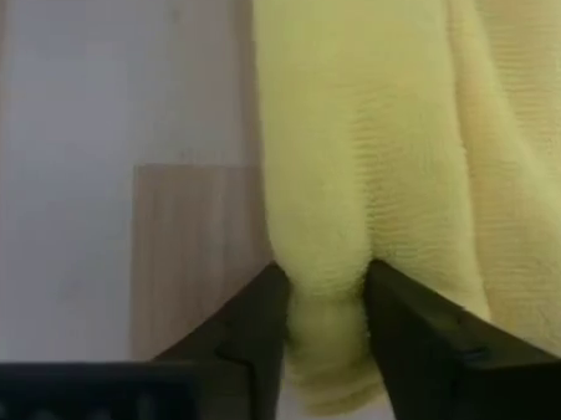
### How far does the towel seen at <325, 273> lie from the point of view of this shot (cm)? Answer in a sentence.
The image puts the towel seen at <325, 273> at a depth of 9.0 cm.

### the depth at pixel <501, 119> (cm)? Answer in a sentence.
Measured from the camera, pixel <501, 119> is 10.1 cm away.

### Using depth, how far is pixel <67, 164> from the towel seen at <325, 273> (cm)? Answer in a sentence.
The distance from pixel <67, 164> to the towel seen at <325, 273> is 6.6 cm.

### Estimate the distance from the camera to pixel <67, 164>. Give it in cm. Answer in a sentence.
Relative to the camera, pixel <67, 164> sits at a depth of 9.6 cm.

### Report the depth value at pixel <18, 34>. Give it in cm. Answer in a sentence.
The image puts pixel <18, 34> at a depth of 9.5 cm.

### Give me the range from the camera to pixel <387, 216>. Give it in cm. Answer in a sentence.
The distance from the camera to pixel <387, 216> is 9.4 cm.

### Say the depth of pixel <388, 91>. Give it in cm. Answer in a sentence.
Measured from the camera, pixel <388, 91> is 9.6 cm away.

